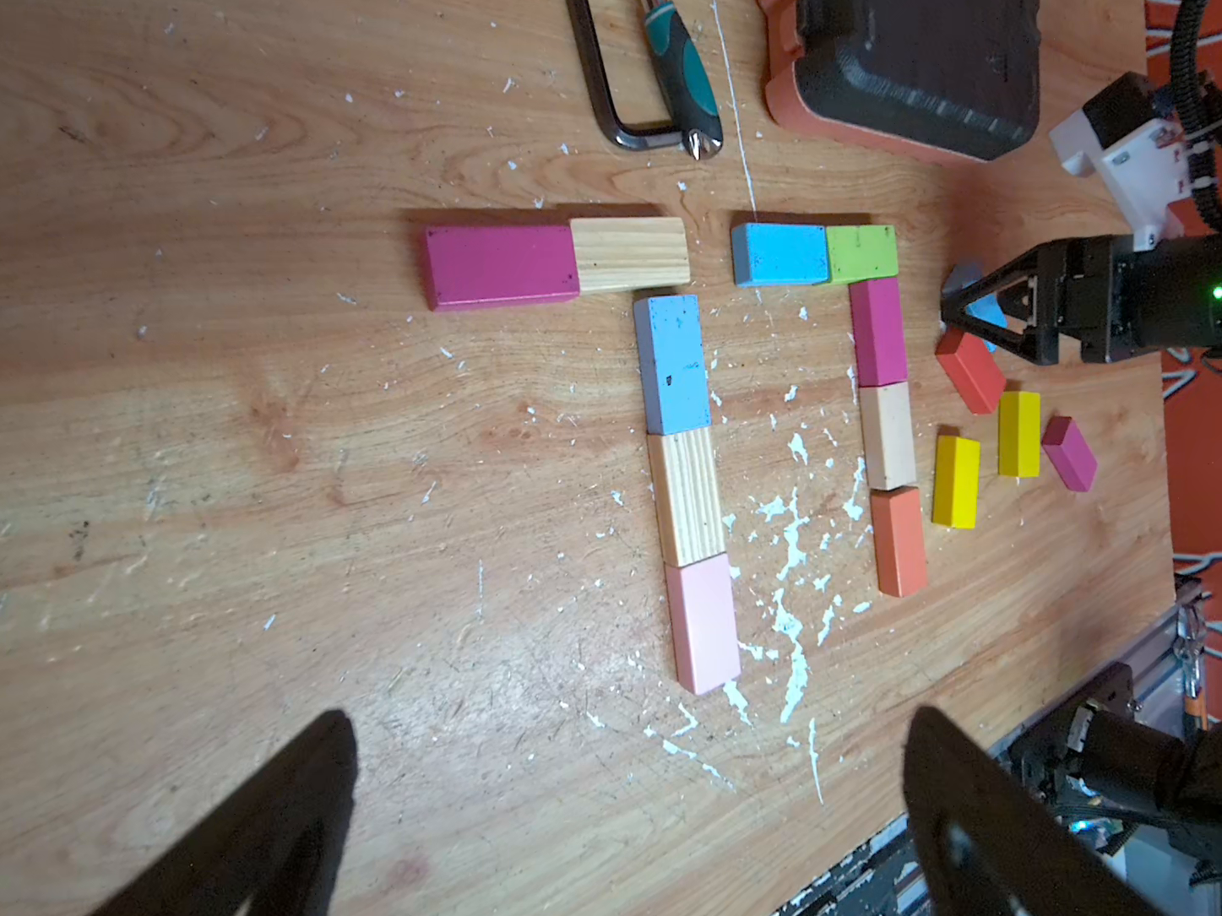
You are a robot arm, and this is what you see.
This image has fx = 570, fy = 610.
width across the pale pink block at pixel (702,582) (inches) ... 1.3
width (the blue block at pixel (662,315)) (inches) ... 1.3
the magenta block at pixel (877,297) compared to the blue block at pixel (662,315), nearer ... blue block
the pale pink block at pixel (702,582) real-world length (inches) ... 2.4
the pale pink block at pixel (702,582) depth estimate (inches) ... 10.9
